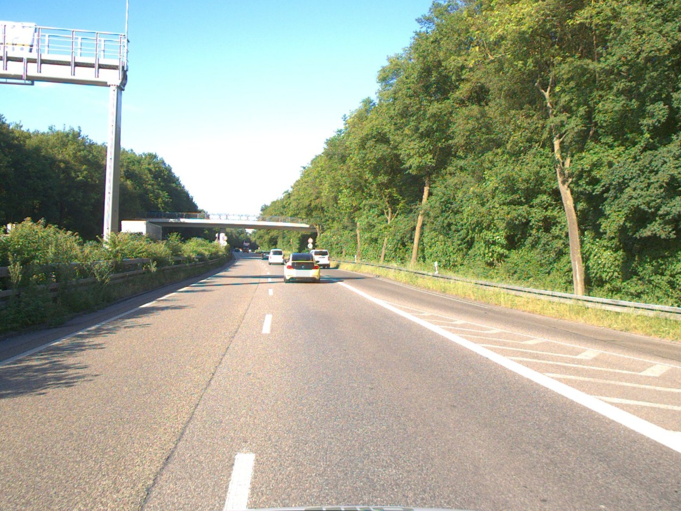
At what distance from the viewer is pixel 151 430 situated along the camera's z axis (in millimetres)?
5870

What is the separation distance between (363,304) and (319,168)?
170 ft

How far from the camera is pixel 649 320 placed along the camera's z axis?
17145 millimetres

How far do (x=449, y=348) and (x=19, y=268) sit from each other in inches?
314

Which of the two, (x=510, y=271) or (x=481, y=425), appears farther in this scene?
(x=510, y=271)

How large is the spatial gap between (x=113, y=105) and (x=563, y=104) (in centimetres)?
1646

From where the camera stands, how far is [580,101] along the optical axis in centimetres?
2204

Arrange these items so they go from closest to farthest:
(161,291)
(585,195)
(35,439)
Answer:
1. (35,439)
2. (585,195)
3. (161,291)

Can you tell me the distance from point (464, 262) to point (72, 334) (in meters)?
27.4

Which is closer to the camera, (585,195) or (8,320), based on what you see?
(8,320)

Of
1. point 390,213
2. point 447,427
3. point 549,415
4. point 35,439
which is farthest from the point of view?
point 390,213

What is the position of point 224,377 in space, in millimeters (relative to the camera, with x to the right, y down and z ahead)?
(-1435, 1426, 8439)

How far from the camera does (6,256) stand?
45.1ft

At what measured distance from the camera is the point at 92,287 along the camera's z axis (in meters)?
18.1

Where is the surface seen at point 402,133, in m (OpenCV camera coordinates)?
(4.19, -7.85, 46.48)

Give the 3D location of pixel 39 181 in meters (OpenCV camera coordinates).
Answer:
(-31.34, -7.36, 70.69)

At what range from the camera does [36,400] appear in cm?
698

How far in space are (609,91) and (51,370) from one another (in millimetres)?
17494

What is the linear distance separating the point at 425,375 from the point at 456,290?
19944mm

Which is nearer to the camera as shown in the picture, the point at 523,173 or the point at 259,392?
the point at 259,392

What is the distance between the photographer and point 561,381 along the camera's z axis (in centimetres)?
842

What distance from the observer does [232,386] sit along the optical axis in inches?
309

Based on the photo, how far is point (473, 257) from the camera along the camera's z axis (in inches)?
1450
